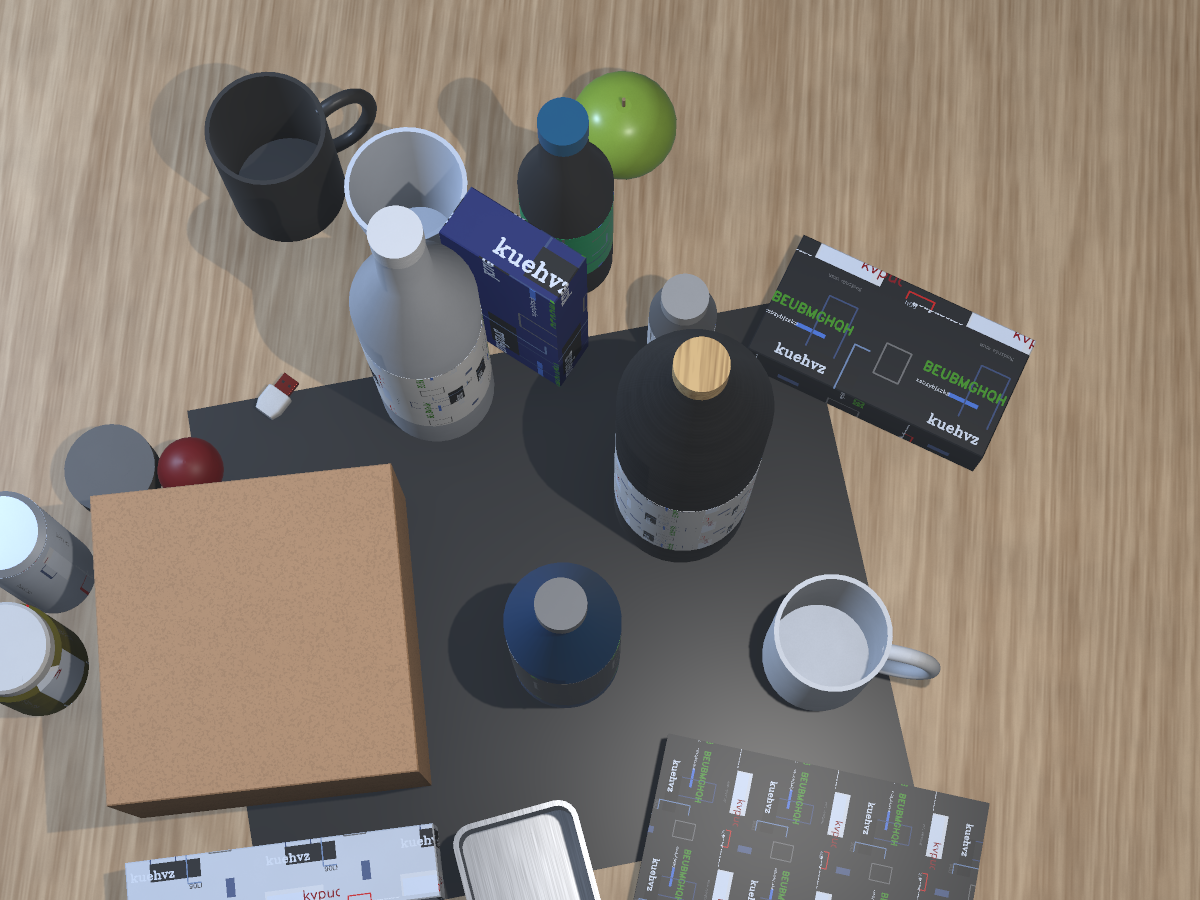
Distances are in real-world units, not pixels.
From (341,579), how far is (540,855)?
0.22 meters

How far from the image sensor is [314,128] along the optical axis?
1.41 metres

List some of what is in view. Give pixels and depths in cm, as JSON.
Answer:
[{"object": "box", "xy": [523, 285], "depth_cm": 123.1}]

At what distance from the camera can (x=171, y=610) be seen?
1264mm

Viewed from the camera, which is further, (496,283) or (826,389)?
(826,389)

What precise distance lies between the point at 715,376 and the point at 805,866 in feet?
1.23

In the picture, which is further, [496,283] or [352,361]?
[352,361]

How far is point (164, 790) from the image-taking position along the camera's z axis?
1238 mm

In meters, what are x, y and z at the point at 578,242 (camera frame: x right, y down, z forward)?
(-0.014, -0.131, 1.314)

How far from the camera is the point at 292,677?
1254 millimetres

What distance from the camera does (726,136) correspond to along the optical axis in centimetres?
144.6

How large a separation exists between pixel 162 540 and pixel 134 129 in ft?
1.09

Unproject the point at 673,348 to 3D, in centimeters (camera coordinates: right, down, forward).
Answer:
(4.0, -5.5, 112.9)

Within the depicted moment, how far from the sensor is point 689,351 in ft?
3.55

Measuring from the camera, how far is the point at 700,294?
129.9 centimetres

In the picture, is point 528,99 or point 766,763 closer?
point 766,763

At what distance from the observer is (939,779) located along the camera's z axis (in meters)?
1.34

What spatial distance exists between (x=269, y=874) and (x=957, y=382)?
53.9cm
